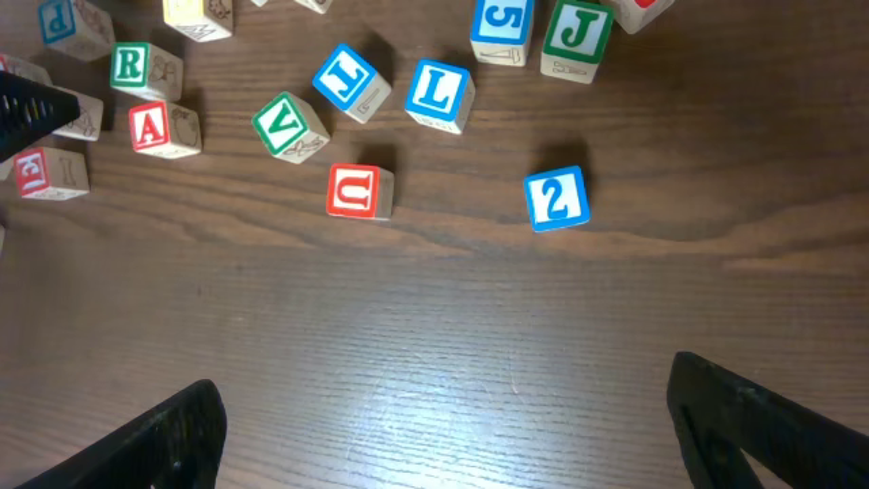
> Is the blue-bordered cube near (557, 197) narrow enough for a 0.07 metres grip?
Yes.
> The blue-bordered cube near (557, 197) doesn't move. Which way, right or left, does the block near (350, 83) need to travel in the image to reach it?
Right.
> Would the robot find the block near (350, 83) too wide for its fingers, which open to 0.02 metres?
Yes.
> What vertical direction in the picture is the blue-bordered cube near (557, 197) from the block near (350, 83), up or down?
Down.
